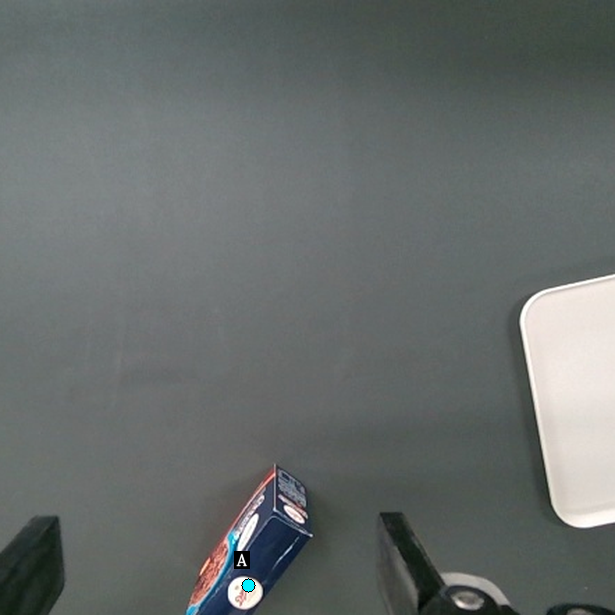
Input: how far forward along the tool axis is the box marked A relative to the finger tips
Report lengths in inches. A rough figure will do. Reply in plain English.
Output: 11 in along the approach axis.
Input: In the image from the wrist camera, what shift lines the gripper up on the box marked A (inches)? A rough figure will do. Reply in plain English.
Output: About 0 in to the right and 8 in down.
